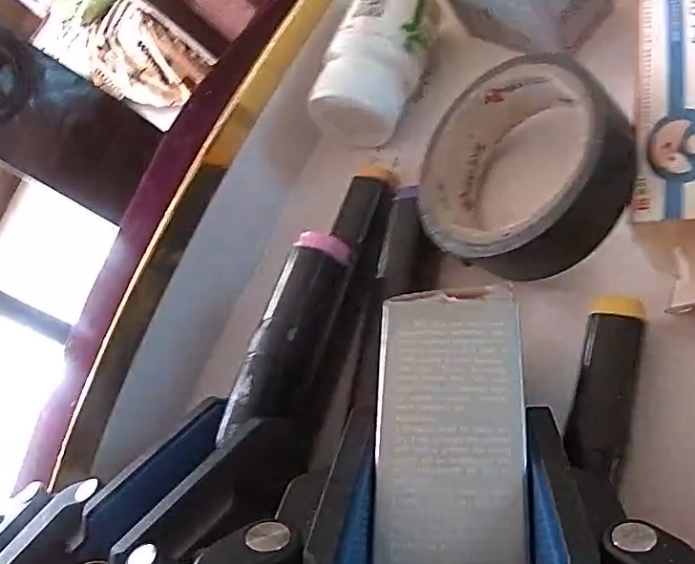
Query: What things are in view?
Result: Markers, a tape roll, a white bottle, boxes and gripper jaws.
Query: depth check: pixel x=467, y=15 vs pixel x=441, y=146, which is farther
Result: Pixel x=467, y=15 lies farther out.
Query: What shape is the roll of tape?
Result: The roll of tape is a ring, with a round hole through its middle.
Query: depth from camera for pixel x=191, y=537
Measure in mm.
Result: 113 millimeters from the camera.
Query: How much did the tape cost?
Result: Can't tell from the photo.
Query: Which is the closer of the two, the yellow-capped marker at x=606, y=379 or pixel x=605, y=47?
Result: Closer: the yellow-capped marker at x=606, y=379
